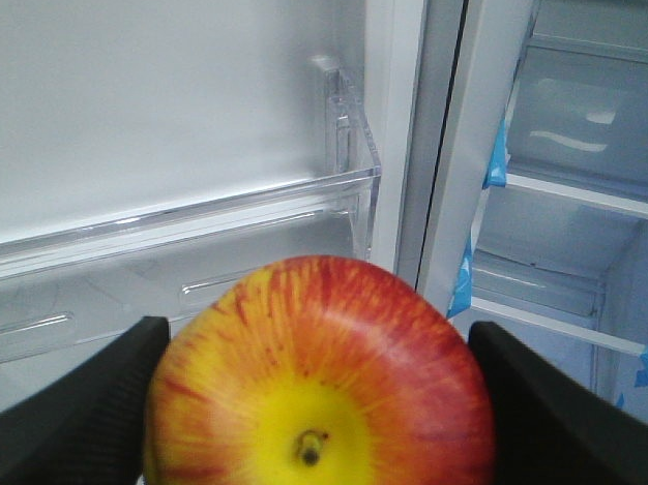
Can you tell me which is farther away, the surface at (546, 266) or the apple seen at (317, 381)? Use a full sentence.
Answer: When the surface at (546, 266) and the apple seen at (317, 381) are compared by camera distance, the farther is the surface at (546, 266).
Can you tell me which is farther away, the surface at (23, 132) or the surface at (604, 447)? Use a full sentence.
Answer: When the surface at (23, 132) and the surface at (604, 447) are compared by camera distance, the farther is the surface at (23, 132).
Can you tell me which is farther away, the surface at (214, 100) or the surface at (77, 46)? Use a full sentence.
Answer: When the surface at (214, 100) and the surface at (77, 46) are compared by camera distance, the farther is the surface at (214, 100).
Can you tell me which is farther away, the surface at (223, 194) or the surface at (185, 394)? Use a full sentence.
Answer: When the surface at (223, 194) and the surface at (185, 394) are compared by camera distance, the farther is the surface at (223, 194).
distance the apple seen at (317, 381) and the surface at (604, 447)
Use a full sentence.
Answer: In the real scene, the apple seen at (317, 381) and the surface at (604, 447) are separated by 1.7 inches, point to point.
What's the distance between the surface at (214, 100) and the surface at (546, 266)? Use a full sentence.
Answer: The Euclidean distance from the surface at (214, 100) to the surface at (546, 266) measures 40.6 inches.
